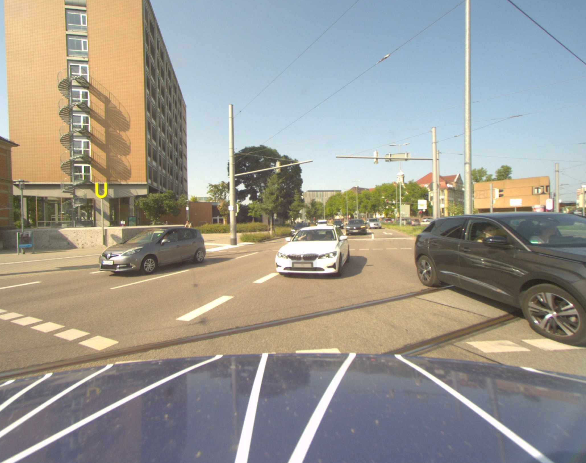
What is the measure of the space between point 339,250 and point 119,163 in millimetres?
39493

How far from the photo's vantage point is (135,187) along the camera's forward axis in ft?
119

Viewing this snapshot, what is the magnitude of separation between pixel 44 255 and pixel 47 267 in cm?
451

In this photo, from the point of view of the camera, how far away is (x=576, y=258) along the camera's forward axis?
12.6 ft

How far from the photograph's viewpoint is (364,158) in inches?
707

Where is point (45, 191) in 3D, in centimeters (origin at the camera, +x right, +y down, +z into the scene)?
(-3544, -564, 3313)

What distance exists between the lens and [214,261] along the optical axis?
1236cm

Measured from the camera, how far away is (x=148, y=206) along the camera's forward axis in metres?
35.0

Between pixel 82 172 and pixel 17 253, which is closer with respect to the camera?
pixel 17 253

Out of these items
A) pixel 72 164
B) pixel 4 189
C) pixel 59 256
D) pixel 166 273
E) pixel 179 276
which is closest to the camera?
pixel 179 276

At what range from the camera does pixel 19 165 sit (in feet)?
104

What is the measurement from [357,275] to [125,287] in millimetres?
6965

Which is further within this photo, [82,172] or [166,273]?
[82,172]

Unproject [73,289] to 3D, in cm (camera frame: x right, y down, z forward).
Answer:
(-639, 169, 690)

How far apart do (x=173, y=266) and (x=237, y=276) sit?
277cm

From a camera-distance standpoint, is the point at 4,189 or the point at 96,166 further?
the point at 96,166

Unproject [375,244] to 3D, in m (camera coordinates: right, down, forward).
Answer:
(5.33, 0.88, 17.91)

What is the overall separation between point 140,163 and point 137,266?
114 ft

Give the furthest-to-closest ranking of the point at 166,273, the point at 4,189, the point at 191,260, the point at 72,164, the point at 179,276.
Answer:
the point at 72,164, the point at 4,189, the point at 191,260, the point at 166,273, the point at 179,276

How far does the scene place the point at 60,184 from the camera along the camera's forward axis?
33.3 metres

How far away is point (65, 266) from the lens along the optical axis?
34.7ft

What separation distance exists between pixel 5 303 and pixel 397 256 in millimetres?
13626

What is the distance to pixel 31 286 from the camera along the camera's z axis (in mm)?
7274
